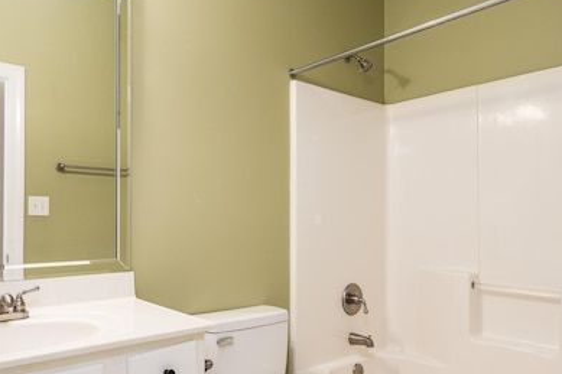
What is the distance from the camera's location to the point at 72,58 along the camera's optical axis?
157 cm

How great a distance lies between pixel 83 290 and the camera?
4.86ft

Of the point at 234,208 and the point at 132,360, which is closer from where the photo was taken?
the point at 132,360

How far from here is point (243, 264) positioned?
77.5 inches

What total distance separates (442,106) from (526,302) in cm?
108

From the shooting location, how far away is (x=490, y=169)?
7.49 ft

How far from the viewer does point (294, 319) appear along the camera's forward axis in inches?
82.4

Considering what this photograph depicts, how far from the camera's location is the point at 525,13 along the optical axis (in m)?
2.30

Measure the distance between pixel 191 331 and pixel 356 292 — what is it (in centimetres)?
136

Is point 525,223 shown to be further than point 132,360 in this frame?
Yes

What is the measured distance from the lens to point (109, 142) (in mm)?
1620

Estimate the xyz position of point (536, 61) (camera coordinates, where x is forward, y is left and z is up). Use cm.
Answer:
(223, -120, 58)

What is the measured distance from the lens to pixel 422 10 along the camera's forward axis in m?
2.67

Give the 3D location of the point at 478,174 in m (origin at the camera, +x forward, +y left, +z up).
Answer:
(2.32, -1.00, 0.06)

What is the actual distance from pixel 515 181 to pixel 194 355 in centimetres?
176

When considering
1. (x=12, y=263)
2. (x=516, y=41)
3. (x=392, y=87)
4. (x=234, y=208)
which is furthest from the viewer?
(x=392, y=87)

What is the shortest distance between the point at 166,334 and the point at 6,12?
1161mm

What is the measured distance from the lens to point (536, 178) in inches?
84.4

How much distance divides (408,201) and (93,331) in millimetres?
1889

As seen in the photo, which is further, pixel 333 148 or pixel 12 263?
pixel 333 148

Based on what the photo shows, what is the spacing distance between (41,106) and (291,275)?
1.31m

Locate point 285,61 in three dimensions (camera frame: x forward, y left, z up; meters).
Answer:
(2.22, -0.01, 0.61)

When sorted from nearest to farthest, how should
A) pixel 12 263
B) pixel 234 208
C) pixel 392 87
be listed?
pixel 12 263 < pixel 234 208 < pixel 392 87
